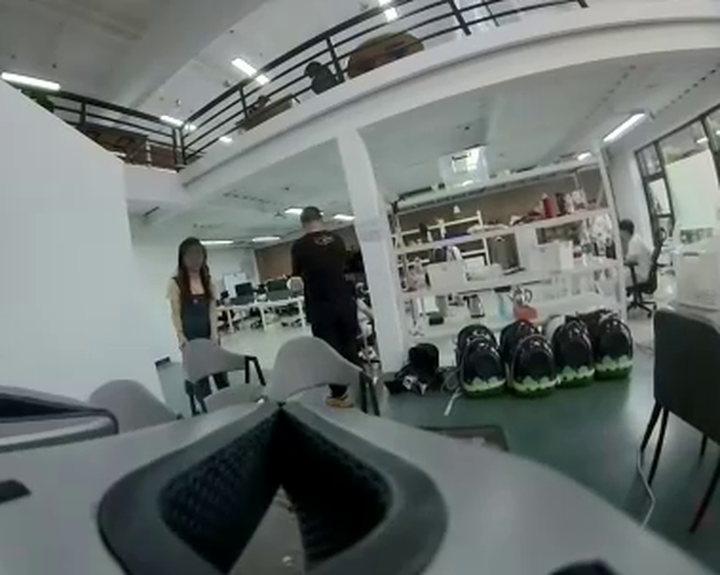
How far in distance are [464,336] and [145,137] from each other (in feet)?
14.88

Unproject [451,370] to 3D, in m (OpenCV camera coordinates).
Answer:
(0.751, 0.673, 2.354)

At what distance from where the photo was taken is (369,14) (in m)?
2.35

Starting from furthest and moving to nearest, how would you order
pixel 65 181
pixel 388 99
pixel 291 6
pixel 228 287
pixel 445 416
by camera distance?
pixel 228 287 > pixel 291 6 > pixel 388 99 > pixel 445 416 > pixel 65 181

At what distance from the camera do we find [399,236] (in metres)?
2.87

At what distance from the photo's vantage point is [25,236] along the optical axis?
68.4 centimetres

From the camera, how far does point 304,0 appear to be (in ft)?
11.83

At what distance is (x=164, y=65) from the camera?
10.463ft

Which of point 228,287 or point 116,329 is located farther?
point 228,287

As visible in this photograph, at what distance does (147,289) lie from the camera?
375.3 cm

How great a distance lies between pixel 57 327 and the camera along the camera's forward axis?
80.4cm

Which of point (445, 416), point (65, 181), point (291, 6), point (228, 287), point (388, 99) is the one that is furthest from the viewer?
point (228, 287)

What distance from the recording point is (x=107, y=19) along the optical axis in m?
2.25

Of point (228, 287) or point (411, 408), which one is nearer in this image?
point (411, 408)

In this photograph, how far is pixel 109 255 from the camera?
3.727 feet

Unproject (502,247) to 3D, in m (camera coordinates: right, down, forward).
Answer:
(3.488, -0.909, 6.941)

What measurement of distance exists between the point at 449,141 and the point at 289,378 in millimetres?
3931

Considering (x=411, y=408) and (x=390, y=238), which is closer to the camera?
(x=411, y=408)

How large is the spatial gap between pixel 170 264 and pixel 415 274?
160.10 inches

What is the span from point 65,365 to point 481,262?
7.78 meters

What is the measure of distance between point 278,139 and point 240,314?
5.23 m

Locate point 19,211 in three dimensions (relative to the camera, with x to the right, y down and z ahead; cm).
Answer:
(-145.3, -31.5, 65.7)

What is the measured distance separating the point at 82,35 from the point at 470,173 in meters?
6.34
